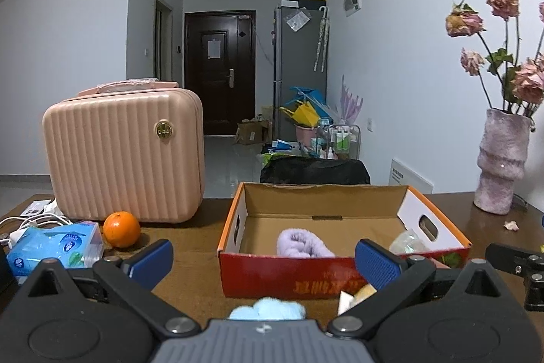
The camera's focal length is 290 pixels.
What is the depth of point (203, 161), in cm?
56.2
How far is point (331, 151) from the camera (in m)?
2.055
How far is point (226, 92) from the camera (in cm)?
463.0
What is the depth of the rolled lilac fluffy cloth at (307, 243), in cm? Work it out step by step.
Real size ≈ 6.2 cm
Endpoints: (276, 243), (324, 243)
Apparent size = 324 − 276 = 48 px
Depth = focal length × real size ÷ apparent size = 290 × 6.2 ÷ 48 = 37.5 cm
